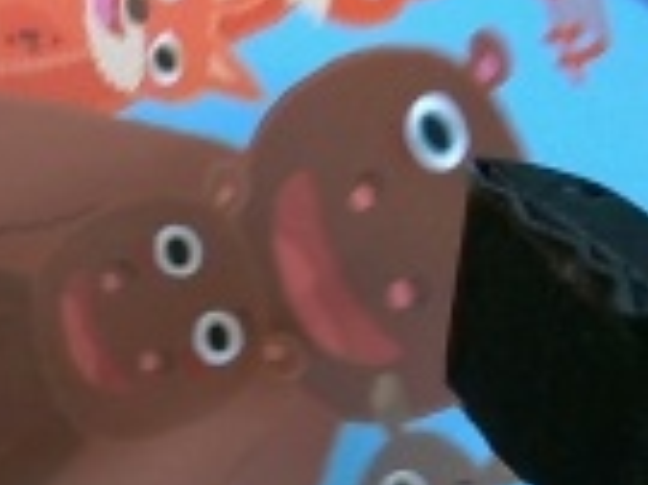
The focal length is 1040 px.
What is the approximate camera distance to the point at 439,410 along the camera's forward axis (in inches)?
4.63

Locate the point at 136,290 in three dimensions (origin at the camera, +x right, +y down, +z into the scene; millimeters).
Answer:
(-18, 5, 99)

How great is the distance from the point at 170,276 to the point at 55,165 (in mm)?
16

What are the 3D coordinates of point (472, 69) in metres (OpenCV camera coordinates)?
(0.017, -0.021, 0.134)

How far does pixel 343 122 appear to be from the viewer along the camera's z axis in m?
0.118

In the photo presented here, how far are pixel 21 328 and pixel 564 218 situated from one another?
1.83 inches

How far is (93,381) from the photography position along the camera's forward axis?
0.095 metres

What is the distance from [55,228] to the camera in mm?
95

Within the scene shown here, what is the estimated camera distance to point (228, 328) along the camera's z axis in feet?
0.341

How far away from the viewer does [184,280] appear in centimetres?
10.2

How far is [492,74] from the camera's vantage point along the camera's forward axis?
13.6cm

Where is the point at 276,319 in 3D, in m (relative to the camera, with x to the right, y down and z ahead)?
(-0.005, 0.008, 0.107)

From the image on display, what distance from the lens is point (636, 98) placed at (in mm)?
155

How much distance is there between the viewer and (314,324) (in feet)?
0.360

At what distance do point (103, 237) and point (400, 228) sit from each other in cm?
3.6
